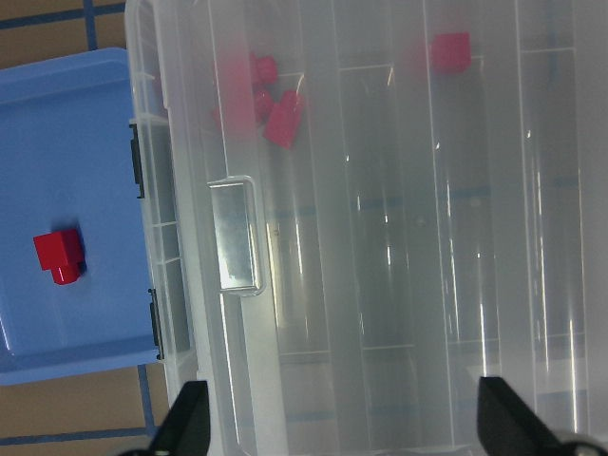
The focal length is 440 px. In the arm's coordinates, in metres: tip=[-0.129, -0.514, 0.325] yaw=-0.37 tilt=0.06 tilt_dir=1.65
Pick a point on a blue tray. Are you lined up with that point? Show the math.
Blue tray: pixel (66, 171)
Spot straight below the gripper: (328, 265)
Offset right in the image ≈ -0.285 m
Offset up in the image ≈ 0.108 m
Image right, in the arm's axes = (cos(yaw), sin(yaw)) = (cos(-0.37), sin(-0.37)) = (0.932, -0.362)
Image up, in the arm's axes = (-sin(yaw), cos(yaw)) = (0.362, 0.932)
Move = offset right × image right + offset up × image up = -0.285 × (0.932, -0.362) + 0.108 × (0.362, 0.932) = (-0.227, 0.204) m
Target = tip + move = (-0.129, -0.514) + (-0.227, 0.204) = (-0.356, -0.310) m
Length of the move = √((-0.227)² + 0.204²) = 0.305 m
Lined up (within 0.02 m)? 0.305 ≥ 0.02, so no
